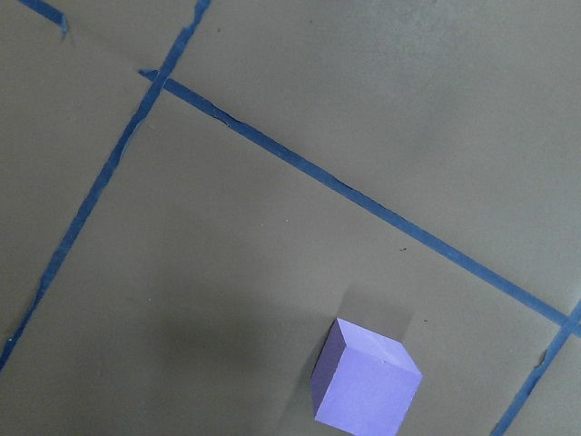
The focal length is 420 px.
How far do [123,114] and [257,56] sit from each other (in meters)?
0.117

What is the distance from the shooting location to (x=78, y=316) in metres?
0.350

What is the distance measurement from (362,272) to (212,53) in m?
0.216

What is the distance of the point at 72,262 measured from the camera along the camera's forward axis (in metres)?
0.346

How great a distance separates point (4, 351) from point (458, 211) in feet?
1.307

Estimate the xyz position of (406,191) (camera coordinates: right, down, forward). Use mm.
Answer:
(94, -21, 346)

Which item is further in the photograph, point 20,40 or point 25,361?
point 25,361

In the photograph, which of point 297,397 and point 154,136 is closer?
point 154,136

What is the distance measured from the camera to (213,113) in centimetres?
33.7

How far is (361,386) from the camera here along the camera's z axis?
0.297m

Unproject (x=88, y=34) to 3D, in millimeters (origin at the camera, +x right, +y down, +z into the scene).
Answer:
(-160, -144, 331)

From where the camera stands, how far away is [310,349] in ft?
1.170

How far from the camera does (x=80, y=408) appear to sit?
0.358 m

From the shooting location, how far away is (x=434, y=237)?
0.350 m

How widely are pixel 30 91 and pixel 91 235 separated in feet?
0.408

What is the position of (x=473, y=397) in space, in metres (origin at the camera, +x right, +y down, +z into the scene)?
(0.157, 0.157, 0.363)

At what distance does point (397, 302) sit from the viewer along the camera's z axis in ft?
1.162

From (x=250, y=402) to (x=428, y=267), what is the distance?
7.49 inches

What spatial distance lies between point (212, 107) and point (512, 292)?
29.3 cm

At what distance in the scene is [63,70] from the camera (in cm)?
33.3
